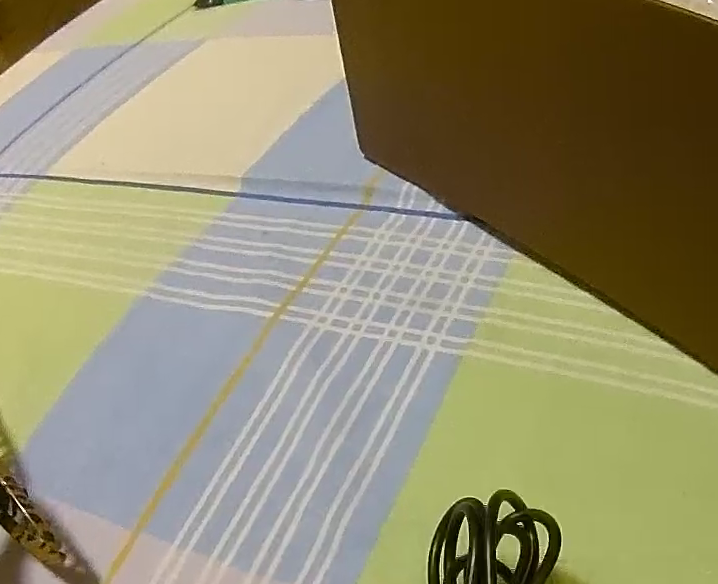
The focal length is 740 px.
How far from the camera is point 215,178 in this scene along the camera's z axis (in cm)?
37.9

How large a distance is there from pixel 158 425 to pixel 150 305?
7.0cm

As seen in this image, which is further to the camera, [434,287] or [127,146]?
[127,146]

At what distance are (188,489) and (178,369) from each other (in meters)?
0.057

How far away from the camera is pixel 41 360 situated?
11.90 inches

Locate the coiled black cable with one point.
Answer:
[491,569]

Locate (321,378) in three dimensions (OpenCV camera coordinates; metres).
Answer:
(-0.013, 0.030, 0.262)

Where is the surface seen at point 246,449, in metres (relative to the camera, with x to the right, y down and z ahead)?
(-0.038, 0.052, 0.245)

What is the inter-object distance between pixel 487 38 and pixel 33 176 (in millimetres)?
305

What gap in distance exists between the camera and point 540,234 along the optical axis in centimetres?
28.3

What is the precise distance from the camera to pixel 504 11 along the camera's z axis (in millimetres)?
239

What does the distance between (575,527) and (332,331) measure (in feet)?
0.390

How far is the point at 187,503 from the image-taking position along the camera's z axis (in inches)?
9.16

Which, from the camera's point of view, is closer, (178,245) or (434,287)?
(434,287)

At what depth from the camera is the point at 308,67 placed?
458 mm

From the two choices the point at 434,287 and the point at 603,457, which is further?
the point at 434,287

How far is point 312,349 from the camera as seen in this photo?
274 millimetres

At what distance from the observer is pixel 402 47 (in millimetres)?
298
